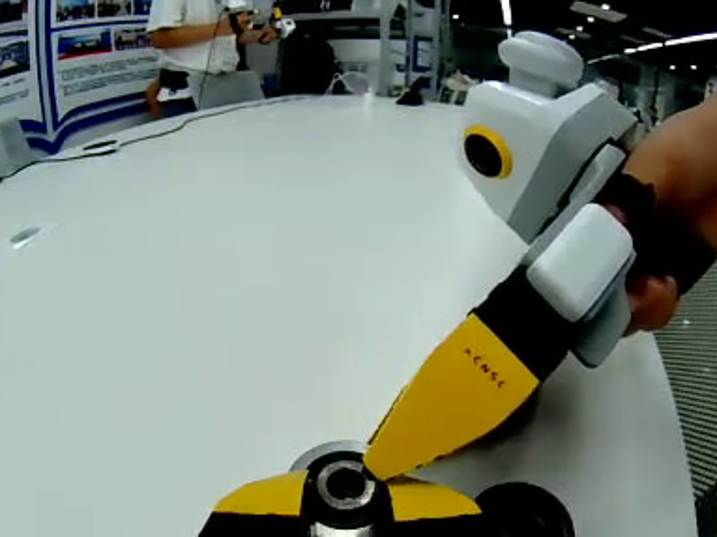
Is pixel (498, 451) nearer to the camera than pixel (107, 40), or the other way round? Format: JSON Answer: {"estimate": "pixel (498, 451)"}
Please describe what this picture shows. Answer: A hand holds a grey and white device with a yellow tip over a white table, with yellow gripper fingers at the bottom edge and a person in a white shirt standing near display panels in the background.
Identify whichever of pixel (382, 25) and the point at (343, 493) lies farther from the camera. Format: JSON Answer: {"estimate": "pixel (382, 25)"}
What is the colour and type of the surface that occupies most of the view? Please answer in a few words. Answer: A white tabletop
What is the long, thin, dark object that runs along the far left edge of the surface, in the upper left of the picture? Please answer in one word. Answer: Cable
